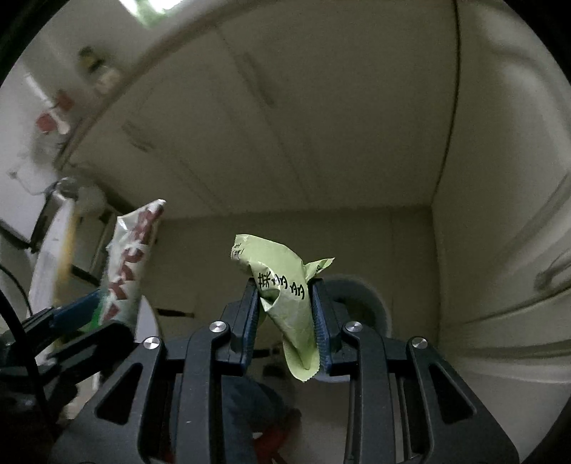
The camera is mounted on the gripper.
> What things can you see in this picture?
gripper, crumpled wrapper, red-and-white patterned item, round container, pale cabinets, floor
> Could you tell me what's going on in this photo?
A black gripper holds a crumpled green wrapper above a floor, with a round container below it, pale cabinet-like surfaces around it and a blurry cluttered surface at the left.
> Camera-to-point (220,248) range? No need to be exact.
About 89 centimeters.
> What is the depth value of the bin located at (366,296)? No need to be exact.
Approximately 51 centimeters.
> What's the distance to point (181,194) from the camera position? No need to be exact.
It's about 83 centimeters away.
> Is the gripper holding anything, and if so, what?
a crumpled green wrapper
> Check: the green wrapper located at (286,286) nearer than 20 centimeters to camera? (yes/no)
yes
